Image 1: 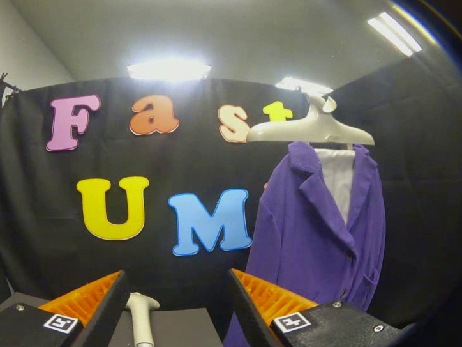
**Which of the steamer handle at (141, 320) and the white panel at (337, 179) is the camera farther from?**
The white panel

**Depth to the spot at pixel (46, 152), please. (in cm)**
62.7 cm

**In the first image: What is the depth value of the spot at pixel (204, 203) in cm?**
88.9 cm

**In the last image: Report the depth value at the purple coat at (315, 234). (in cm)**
36.7 cm

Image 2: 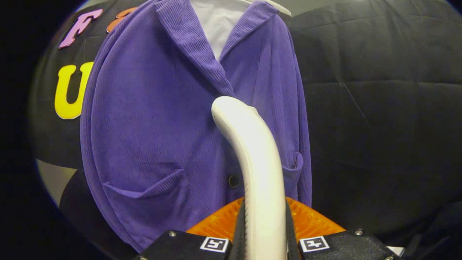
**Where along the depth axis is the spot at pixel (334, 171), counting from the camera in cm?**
55.9 cm

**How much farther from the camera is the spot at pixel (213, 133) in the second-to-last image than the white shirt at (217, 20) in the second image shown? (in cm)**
74.4 cm

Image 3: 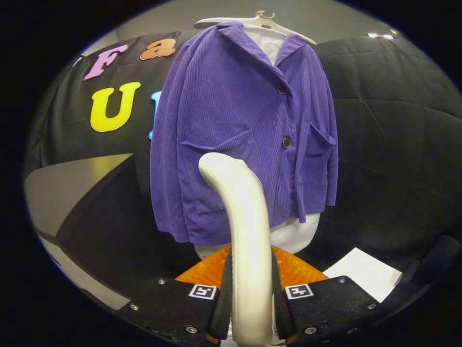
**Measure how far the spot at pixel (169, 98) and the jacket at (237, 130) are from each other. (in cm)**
13.6 cm

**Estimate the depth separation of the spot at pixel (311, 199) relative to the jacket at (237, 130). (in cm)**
7.2 cm

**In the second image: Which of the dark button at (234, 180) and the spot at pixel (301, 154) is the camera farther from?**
The spot at pixel (301, 154)

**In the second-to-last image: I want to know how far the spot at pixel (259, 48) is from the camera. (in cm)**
22.8 cm

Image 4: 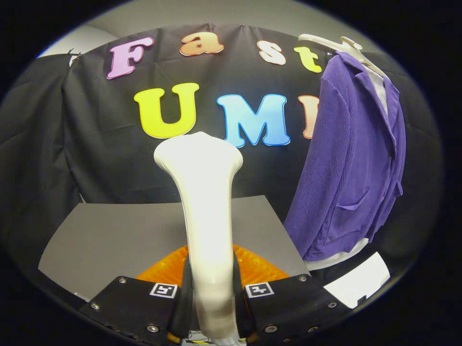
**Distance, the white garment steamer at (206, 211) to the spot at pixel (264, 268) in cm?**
6.8 cm

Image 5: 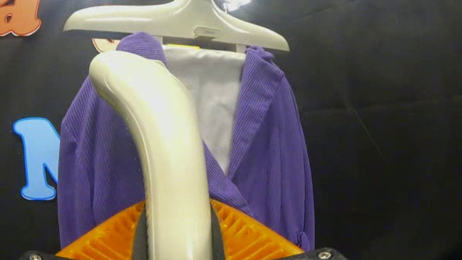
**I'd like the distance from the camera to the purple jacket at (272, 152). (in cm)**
35.8 cm

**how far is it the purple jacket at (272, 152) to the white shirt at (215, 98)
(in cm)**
12.0 cm

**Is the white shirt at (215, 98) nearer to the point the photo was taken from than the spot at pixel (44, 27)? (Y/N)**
Y

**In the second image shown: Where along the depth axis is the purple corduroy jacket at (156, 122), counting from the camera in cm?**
18.3 cm

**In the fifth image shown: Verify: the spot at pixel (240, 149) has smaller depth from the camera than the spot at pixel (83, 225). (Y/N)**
N

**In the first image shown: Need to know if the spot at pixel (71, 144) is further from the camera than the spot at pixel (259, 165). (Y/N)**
N

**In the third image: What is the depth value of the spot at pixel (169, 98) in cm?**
22.6 cm

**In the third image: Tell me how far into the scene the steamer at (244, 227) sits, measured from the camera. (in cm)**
11.4 cm

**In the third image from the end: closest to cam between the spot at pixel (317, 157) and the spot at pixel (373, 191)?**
The spot at pixel (317, 157)

